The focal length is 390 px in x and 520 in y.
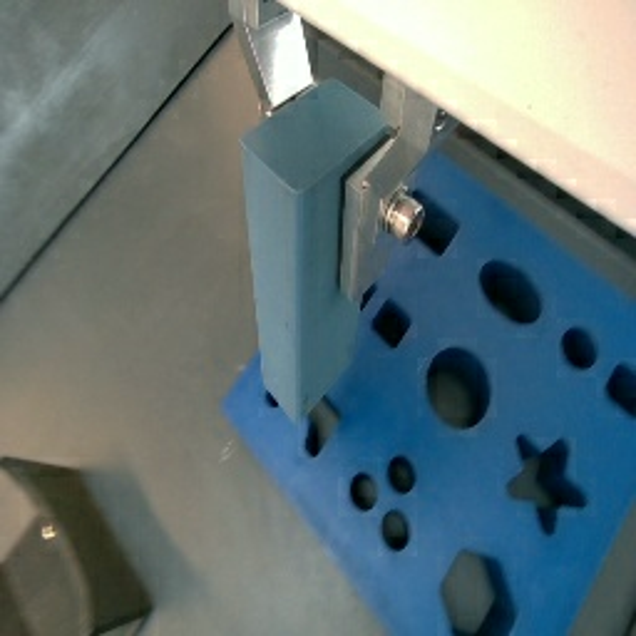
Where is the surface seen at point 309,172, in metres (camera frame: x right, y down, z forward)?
(0.000, -0.031, 0.112)

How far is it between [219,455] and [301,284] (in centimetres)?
23.2

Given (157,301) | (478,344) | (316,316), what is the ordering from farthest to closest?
(157,301) → (478,344) → (316,316)

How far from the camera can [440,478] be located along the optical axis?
0.821ft

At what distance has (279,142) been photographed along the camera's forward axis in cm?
11.7

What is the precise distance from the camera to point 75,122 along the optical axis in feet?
1.349

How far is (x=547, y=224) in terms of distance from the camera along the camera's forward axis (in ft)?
1.102

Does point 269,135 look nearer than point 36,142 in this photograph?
Yes

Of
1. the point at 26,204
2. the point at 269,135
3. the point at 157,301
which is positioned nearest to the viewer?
the point at 269,135

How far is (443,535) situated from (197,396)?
0.217 meters

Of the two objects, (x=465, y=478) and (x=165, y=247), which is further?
(x=165, y=247)

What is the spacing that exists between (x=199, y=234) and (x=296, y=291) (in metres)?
0.286

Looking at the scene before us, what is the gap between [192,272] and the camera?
381 mm

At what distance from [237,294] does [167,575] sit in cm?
18.7

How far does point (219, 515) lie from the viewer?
31.4 cm

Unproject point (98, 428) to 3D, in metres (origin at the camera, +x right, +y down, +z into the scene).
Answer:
(-0.194, 0.076, 0.352)

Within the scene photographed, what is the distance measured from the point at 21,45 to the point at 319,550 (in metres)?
0.458

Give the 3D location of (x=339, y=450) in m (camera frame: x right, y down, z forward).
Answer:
(0.019, 0.068, 0.264)

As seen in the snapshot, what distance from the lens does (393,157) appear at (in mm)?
112

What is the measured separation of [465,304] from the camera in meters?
0.279

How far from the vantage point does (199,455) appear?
1.084 ft

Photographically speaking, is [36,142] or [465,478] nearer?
[465,478]

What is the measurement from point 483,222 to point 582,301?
0.079 metres
